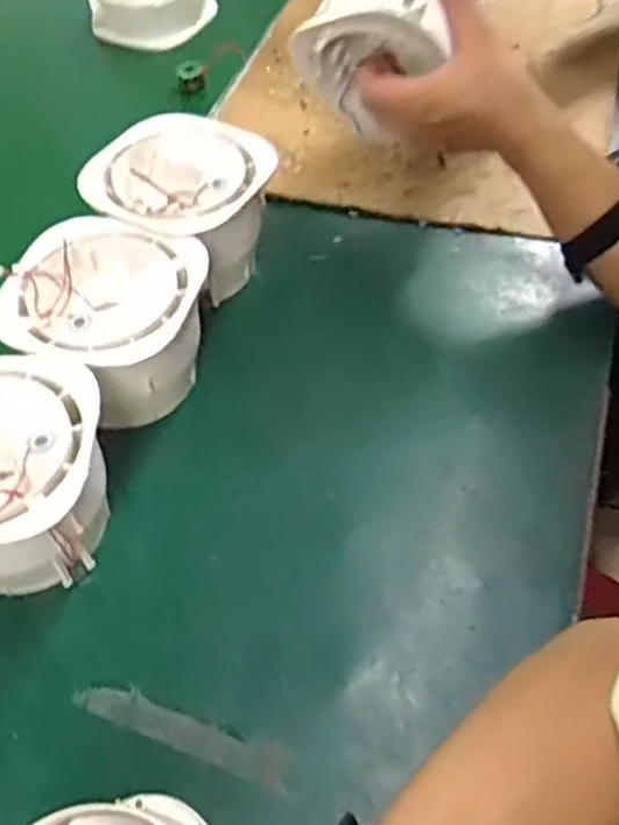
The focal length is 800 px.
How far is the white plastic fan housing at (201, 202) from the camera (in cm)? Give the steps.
Edge pixels: (95, 153), (250, 278)
Actual size ≈ 17.0 cm
Size in the image = sqrt((250 - 95)^2 + (278 - 153)^2) = 199 px
Depth = focal length * actual size / size in the image = 800 * 17.0 / 199 = 68.3 cm
